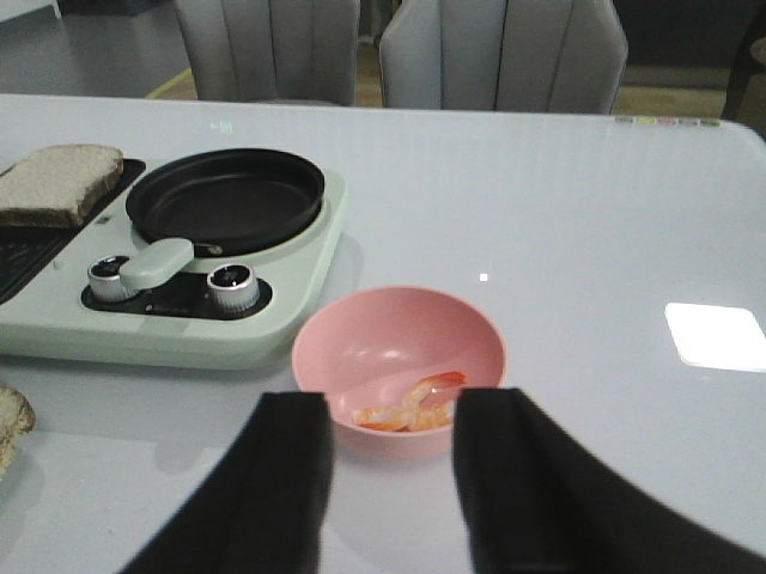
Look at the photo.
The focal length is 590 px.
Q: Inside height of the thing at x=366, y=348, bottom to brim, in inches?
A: 1.8in
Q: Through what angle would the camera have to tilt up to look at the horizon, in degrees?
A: 37 deg
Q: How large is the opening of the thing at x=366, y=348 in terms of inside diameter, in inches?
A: 4.8in
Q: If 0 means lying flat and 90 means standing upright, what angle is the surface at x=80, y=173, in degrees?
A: 1 deg
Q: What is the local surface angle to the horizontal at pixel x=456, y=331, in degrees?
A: 60 deg
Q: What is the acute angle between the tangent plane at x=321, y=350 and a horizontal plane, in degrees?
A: 62 deg
